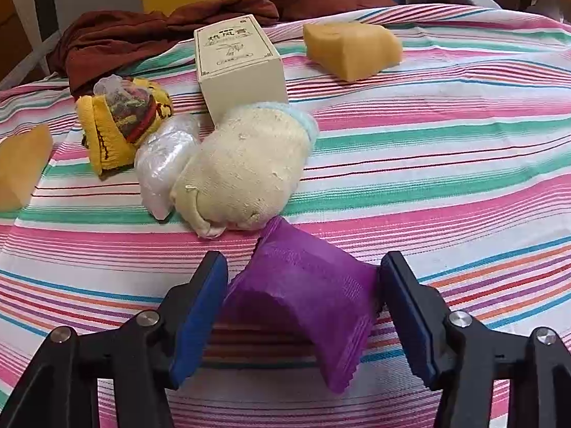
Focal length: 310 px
Suppose the cream cloth ball gets towed away from the orange sponge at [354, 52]. Which side of the cream cloth ball is at the back, right or left?
right
Which of the orange sponge or the cream cloth ball would a right-to-left scan of the image pass over first?
the orange sponge
Reading the photo as a north-up map, which of the purple pouch or the cream cloth ball would you reach first when walking in from its southern edge?
the purple pouch
